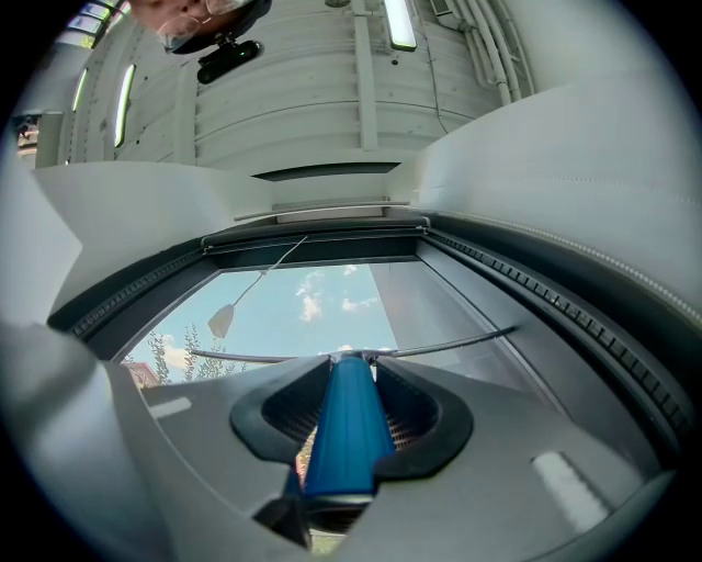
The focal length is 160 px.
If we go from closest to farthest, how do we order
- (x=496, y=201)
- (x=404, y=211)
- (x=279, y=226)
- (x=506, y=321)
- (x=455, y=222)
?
1. (x=506, y=321)
2. (x=496, y=201)
3. (x=455, y=222)
4. (x=279, y=226)
5. (x=404, y=211)

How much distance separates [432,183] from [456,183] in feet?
0.44

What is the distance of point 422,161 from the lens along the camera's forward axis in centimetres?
51.0

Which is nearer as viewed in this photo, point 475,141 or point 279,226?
point 475,141

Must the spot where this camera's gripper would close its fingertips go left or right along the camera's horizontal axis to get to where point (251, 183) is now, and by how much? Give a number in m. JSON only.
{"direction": "left", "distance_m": 0.537}

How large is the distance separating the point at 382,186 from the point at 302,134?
0.84 metres

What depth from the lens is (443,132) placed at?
1.12 m

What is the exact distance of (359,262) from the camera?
48.3cm

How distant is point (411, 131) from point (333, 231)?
1.44 meters

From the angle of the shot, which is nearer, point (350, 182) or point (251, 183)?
point (251, 183)

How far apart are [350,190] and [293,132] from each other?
0.79 metres

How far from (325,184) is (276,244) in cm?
80.8

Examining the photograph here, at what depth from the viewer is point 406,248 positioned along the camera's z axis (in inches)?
18.28

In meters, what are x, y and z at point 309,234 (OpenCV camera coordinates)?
(-0.119, -0.105, 0.407)

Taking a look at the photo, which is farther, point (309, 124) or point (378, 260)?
point (309, 124)

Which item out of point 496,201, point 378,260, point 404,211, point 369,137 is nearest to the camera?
point 496,201

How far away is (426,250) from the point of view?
413mm

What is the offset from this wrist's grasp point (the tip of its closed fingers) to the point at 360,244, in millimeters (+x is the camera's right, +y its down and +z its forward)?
(17, -136, 326)

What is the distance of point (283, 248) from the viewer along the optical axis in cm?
41.2

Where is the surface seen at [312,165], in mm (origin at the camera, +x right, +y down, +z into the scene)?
(-317, -789, 1038)

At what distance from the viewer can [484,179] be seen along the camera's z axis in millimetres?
264

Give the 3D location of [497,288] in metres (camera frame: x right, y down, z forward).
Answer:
(0.196, 0.017, 0.190)

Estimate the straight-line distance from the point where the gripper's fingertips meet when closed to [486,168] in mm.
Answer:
409

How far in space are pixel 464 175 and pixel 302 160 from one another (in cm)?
111.3

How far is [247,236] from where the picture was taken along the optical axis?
408 millimetres

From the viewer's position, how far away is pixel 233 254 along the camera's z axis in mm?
417
